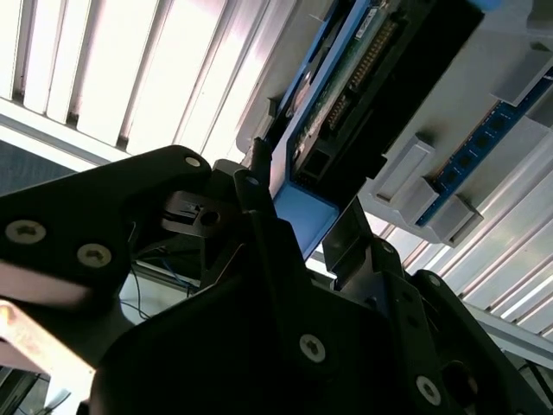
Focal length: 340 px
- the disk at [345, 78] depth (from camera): 10.6 cm
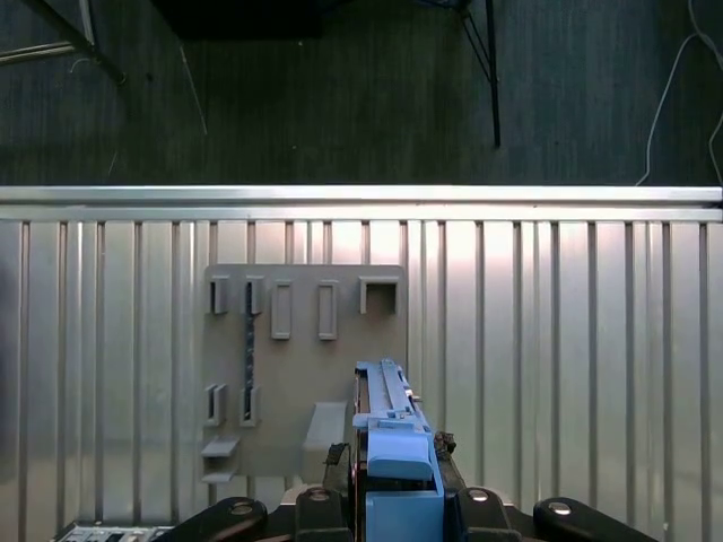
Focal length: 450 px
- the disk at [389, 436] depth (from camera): 12.8 cm
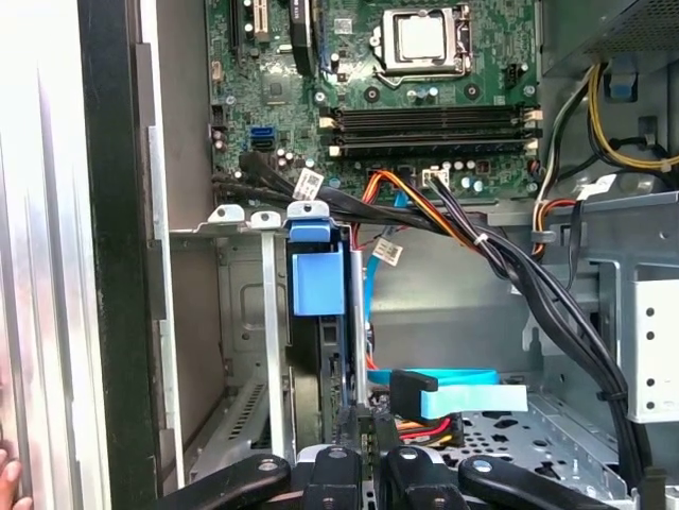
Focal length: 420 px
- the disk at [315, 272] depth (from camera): 17.7 cm
